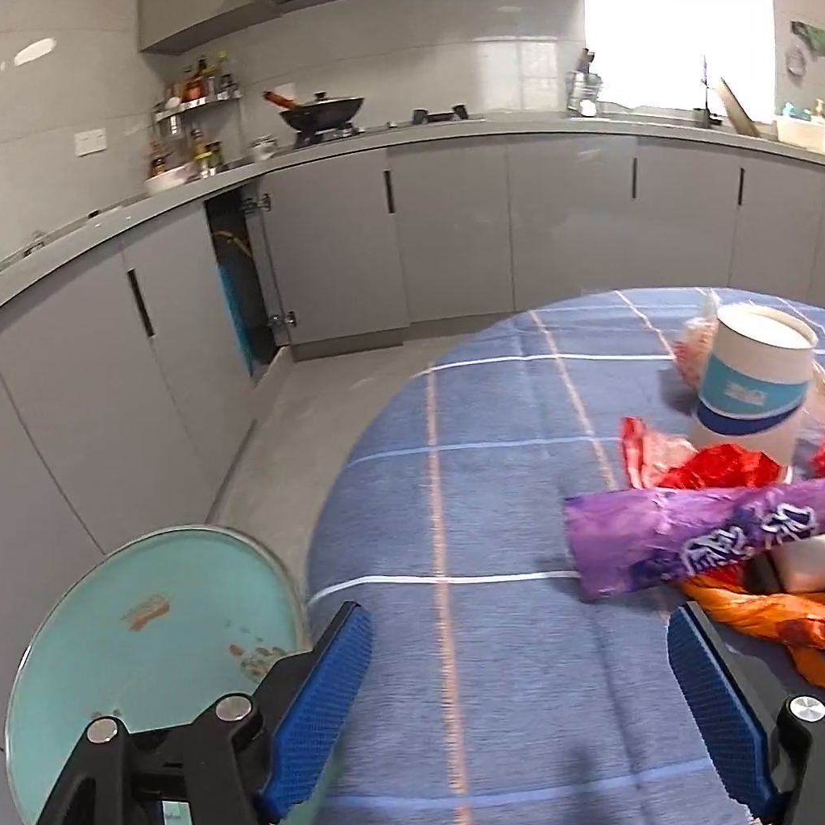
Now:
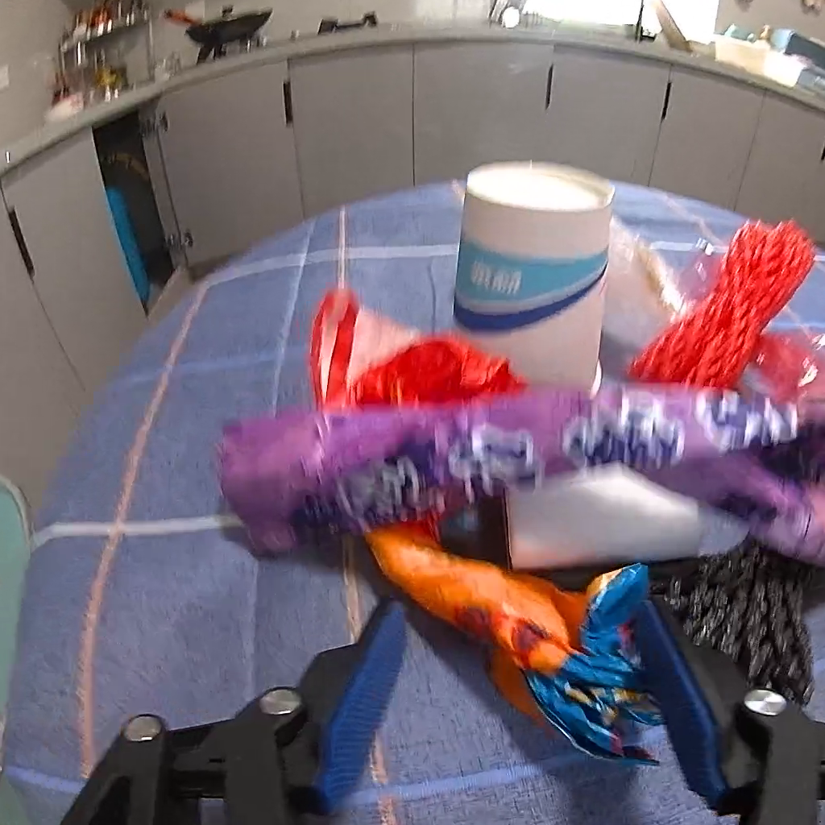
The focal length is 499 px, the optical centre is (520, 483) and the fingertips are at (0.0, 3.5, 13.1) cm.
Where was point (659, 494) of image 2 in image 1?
out of view
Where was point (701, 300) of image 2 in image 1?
out of view
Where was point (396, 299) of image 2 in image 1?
[614, 395]
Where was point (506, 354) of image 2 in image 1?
[757, 449]
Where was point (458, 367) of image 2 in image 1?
[739, 461]
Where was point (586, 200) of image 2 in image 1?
[802, 340]
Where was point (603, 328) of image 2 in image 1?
[789, 427]
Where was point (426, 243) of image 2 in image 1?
[625, 350]
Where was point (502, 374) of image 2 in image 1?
[763, 465]
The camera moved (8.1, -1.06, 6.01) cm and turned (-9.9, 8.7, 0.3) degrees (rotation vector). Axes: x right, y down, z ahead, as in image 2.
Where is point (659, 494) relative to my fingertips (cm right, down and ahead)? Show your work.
In image 1: out of view, so can't triangulate
Estimated depth ≈ 13.9 cm
Right of the camera = (x − centre x) × depth ÷ focal length = (659 − 520) × 13.9 ÷ 499 = 3.9 cm
Down from the camera = (y − centre y) × depth ÷ focal length = (494 − 483) × 13.9 ÷ 499 = 0.3 cm
Offset = (right, down, depth) − fingertips = (3.9, 0.3, 13.9) − (0.0, 3.5, 13.1) = (3.9, -3.2, 0.8) cm
Between the fingers? no
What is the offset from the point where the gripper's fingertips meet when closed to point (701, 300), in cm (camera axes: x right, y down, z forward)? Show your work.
In image 1: out of view, so can't triangulate
Estimated depth ≈ 19.3 cm
Right of the camera ≈ 7.7 cm
Down from the camera ≈ -7.8 cm
Offset = (right, down, depth) − fingertips = (7.7, -7.8, 19.3) − (0.0, 3.5, 13.1) = (7.7, -11.3, 6.2) cm
Between the fingers? no
